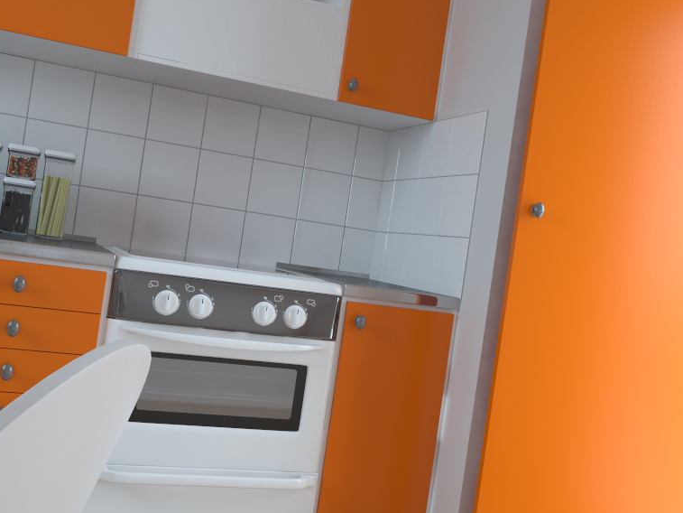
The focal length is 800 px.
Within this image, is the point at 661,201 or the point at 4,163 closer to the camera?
the point at 661,201

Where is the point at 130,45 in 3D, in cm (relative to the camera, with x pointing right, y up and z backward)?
(-60, 60, -226)

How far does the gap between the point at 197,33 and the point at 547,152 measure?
1058 millimetres

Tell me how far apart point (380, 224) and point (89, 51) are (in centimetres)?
118

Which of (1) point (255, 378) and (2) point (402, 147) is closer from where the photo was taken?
(1) point (255, 378)

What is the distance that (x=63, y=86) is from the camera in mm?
2525

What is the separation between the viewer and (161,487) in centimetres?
204

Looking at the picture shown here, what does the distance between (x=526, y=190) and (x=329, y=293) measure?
0.59 metres

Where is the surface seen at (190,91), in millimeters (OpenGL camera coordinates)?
(-508, 555, -2675)

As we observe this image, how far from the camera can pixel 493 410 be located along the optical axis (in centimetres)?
209

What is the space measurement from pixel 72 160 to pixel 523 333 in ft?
4.54

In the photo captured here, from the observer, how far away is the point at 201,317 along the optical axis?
6.68 ft

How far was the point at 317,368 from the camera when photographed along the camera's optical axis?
2.18 m

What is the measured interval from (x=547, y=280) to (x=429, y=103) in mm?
782

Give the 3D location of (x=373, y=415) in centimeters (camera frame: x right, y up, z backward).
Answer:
(9, -44, -225)

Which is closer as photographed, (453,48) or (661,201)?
(661,201)

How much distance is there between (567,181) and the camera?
212 centimetres

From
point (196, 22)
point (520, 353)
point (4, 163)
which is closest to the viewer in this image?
point (520, 353)

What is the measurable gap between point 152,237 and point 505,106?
4.00 feet

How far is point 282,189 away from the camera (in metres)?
2.81

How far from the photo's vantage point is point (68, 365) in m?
0.45

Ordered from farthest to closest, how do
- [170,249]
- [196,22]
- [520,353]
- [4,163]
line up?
[170,249] → [4,163] → [196,22] → [520,353]

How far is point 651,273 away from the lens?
7.24 feet
